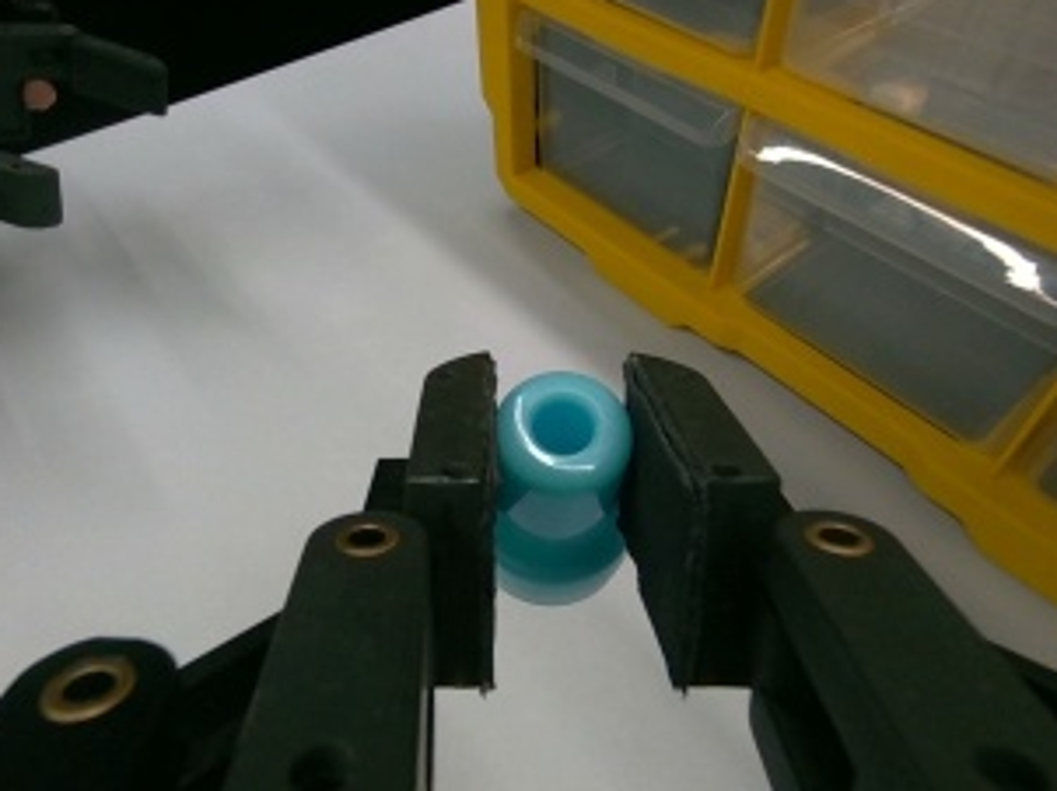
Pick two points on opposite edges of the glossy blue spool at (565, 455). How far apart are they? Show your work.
Real size ≈ 3.2 cm
Opposite edges: (565, 372), (565, 603)
Apparent size = 603 - 372 = 231 px
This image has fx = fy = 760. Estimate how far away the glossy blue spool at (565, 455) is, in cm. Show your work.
Depth = focal length * real size / apparent size = 760 * 3.2 / 231 = 10.5 cm
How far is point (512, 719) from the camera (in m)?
0.228
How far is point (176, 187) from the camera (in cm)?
43.5
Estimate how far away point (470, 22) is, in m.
0.565
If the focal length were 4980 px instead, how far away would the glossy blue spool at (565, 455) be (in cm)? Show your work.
Depth = focal length * real size / apparent size = 4980 * 3.2 / 231 = 69.0 cm
